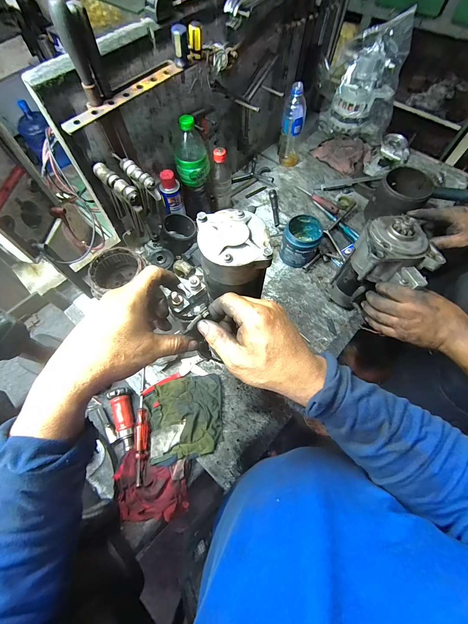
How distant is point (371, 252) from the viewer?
17.35 inches

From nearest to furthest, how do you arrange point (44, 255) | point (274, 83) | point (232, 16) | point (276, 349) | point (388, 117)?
point (276, 349)
point (44, 255)
point (232, 16)
point (274, 83)
point (388, 117)

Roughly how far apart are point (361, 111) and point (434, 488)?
0.97 m

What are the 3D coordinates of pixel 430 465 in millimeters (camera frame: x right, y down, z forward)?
(193, 152, 261)

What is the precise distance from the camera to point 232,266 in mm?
271

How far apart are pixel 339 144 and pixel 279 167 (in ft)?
0.71

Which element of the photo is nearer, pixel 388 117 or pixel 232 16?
pixel 232 16

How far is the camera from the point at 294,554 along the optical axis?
22.5cm

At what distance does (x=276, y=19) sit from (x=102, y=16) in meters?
0.60

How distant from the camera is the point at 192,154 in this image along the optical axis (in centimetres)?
58.2

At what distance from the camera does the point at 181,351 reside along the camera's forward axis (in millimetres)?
284

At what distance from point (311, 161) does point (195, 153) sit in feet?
1.54

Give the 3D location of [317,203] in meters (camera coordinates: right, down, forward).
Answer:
(0.246, -0.322, 0.774)

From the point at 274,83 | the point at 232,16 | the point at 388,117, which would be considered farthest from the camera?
the point at 388,117

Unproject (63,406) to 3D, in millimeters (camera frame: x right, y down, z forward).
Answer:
(-145, 80, 212)

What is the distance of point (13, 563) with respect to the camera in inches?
7.41

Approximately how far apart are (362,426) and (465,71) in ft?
6.09

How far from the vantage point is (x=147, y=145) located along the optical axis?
1.765ft

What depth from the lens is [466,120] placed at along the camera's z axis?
124.6cm

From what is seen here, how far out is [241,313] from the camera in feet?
0.85

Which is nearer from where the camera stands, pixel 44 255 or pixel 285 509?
pixel 285 509

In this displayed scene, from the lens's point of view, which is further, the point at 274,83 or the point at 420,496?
the point at 274,83

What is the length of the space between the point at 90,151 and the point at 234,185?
44.7cm
